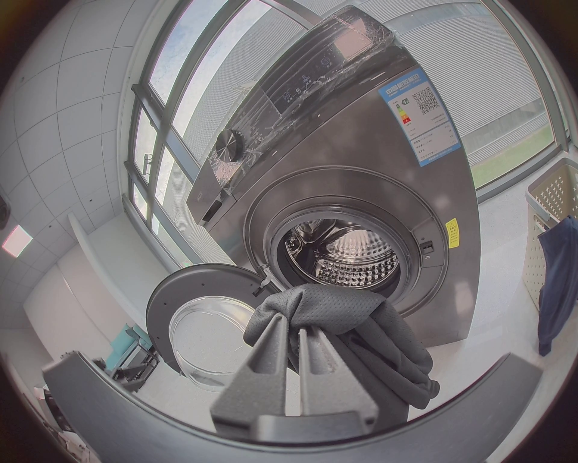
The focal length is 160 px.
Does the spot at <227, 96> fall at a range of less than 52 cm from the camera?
No.
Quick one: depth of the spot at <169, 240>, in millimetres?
About 2641 mm from the camera.
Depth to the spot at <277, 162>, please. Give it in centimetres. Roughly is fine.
Roughly 24 cm.
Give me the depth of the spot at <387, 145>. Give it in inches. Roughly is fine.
6 in, roughly.
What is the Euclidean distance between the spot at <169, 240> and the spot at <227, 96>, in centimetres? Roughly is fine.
My estimate is 287 cm.
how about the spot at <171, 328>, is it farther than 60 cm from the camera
No.
